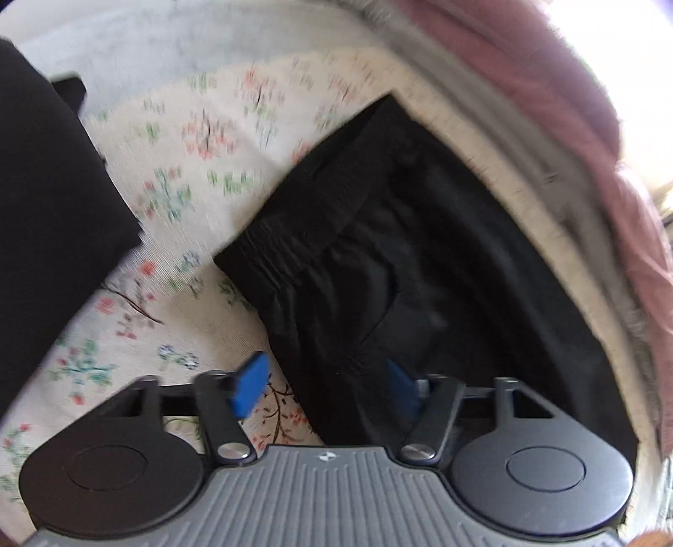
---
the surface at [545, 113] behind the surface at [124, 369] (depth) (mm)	282
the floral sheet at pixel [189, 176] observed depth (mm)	218
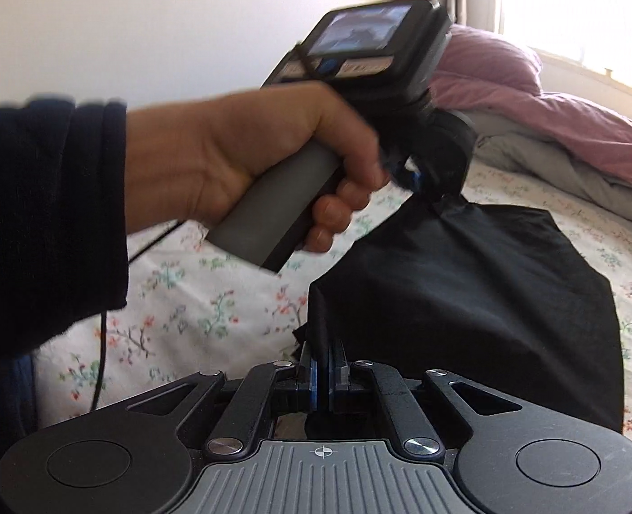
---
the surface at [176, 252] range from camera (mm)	300
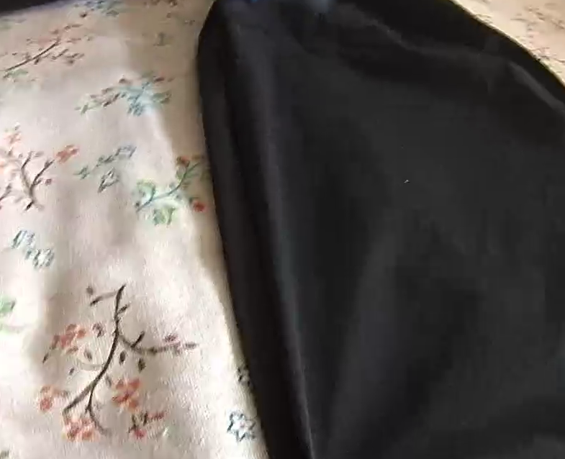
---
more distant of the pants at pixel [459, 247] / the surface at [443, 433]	pants at pixel [459, 247]
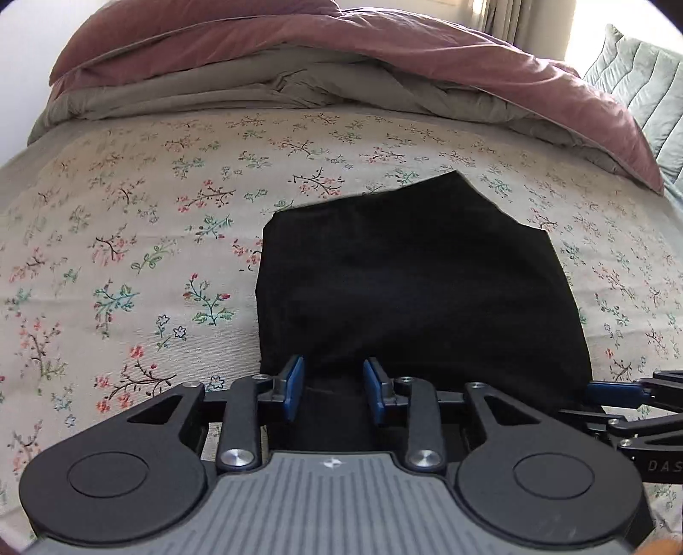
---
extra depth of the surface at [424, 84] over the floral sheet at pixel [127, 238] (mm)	224
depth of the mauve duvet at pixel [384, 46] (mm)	413
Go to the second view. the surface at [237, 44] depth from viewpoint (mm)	1342
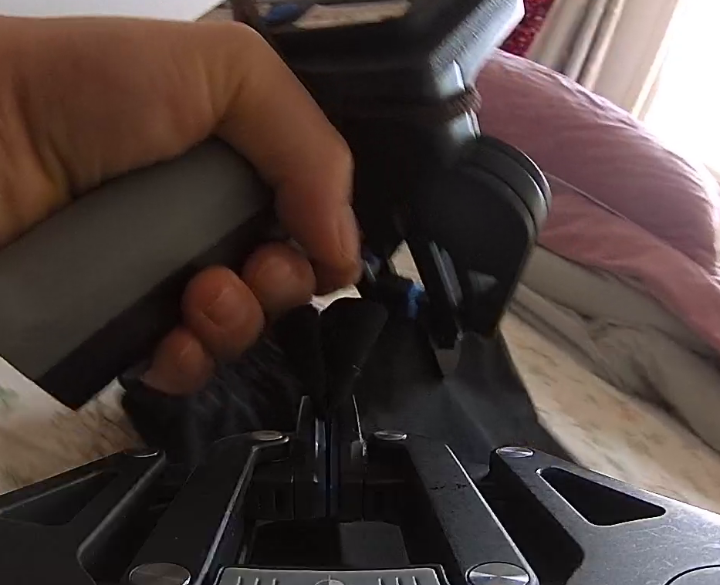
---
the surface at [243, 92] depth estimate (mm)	118
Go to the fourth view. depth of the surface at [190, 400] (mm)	82
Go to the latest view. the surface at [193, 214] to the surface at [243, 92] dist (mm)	29
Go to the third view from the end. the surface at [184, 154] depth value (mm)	230
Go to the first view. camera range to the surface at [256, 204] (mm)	239
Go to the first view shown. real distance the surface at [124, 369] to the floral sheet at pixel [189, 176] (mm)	152
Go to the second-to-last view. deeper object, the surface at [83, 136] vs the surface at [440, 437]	surface at [83, 136]
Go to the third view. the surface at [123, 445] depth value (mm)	147
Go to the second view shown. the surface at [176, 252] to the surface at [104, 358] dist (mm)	132
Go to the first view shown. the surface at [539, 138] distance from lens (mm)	439
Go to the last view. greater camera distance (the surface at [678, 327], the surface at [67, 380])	surface at [678, 327]
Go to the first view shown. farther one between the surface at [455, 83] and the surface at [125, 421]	surface at [455, 83]
